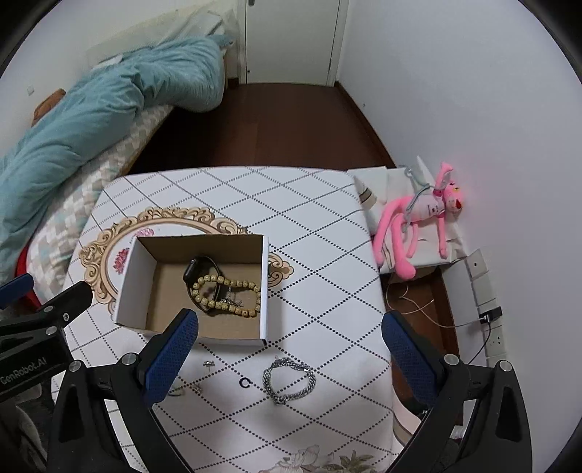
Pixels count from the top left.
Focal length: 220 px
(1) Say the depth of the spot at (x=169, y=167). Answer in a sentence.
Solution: The depth of the spot at (x=169, y=167) is 40.5 inches.
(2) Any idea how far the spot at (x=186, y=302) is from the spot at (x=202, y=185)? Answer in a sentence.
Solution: The distance from the spot at (x=186, y=302) to the spot at (x=202, y=185) is 8.7 inches.
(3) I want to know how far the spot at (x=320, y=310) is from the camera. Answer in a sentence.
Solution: In this image, the depth of the spot at (x=320, y=310) is roughly 11.3 inches.
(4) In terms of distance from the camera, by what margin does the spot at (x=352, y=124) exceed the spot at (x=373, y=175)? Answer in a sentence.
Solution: From the viewpoint, the spot at (x=352, y=124) is farther than the spot at (x=373, y=175) by approximately 23.7 inches.
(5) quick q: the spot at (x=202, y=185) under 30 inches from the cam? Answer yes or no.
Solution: yes
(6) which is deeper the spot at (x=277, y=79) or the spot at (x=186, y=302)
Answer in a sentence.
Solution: Between the spot at (x=277, y=79) and the spot at (x=186, y=302), the one lying at greater depth is the spot at (x=277, y=79).
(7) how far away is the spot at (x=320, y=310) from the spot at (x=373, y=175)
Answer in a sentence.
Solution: Measured point to point, the spot at (x=373, y=175) and the spot at (x=320, y=310) are 25.6 inches apart.
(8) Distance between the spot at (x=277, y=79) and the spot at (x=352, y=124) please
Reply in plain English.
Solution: Straight-line distance, the spot at (x=277, y=79) to the spot at (x=352, y=124): 39.4 inches.
